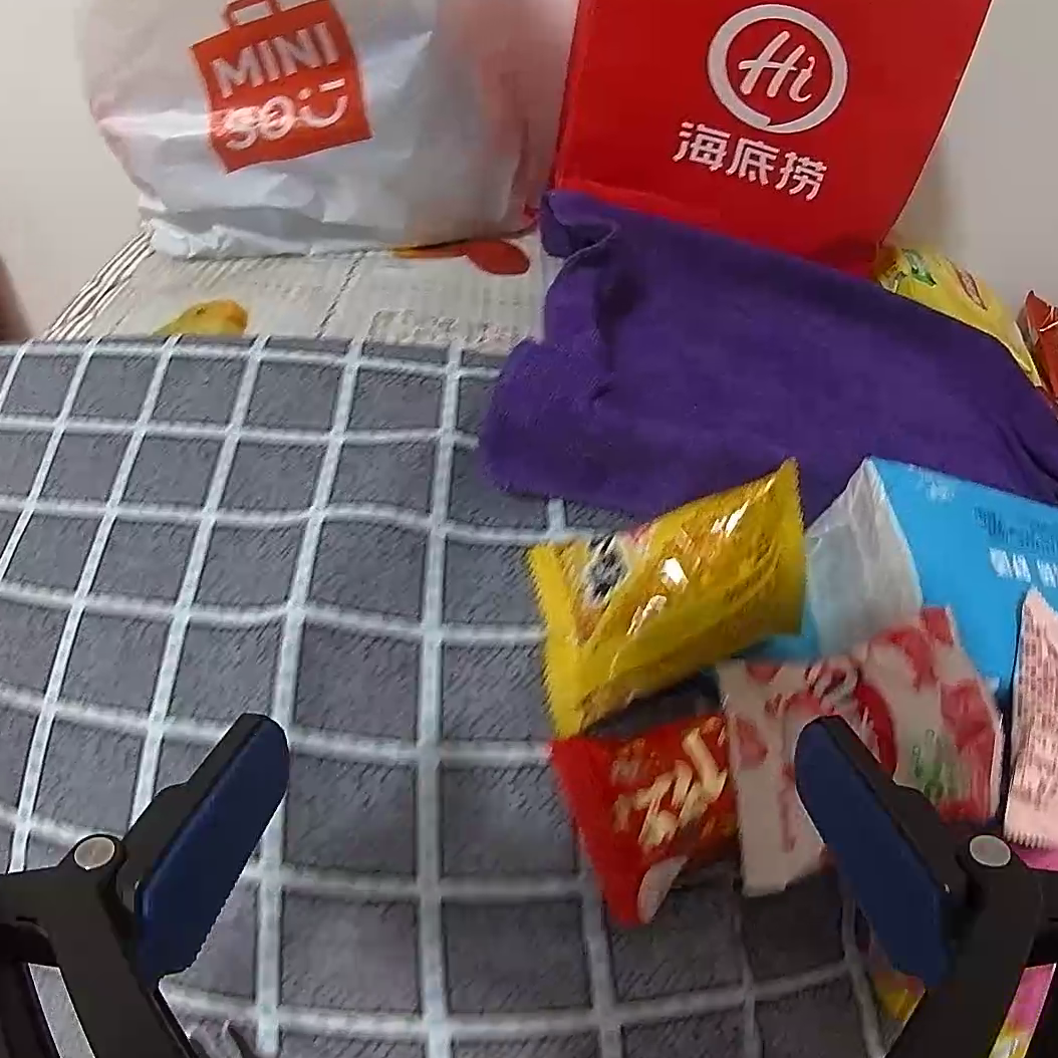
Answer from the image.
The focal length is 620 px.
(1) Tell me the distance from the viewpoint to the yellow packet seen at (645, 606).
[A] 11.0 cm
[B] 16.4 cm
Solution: [B]
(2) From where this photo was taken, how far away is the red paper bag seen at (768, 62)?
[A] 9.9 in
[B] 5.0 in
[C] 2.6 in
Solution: [A]
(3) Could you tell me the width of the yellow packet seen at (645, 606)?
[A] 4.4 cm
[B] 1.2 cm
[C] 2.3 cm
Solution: [A]
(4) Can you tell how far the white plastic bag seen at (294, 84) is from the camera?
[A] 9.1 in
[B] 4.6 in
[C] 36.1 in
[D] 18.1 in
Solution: [A]
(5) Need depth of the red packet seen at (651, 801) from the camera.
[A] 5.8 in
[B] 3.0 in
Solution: [A]
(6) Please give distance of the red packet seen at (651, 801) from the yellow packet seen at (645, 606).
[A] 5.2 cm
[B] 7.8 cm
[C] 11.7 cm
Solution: [A]
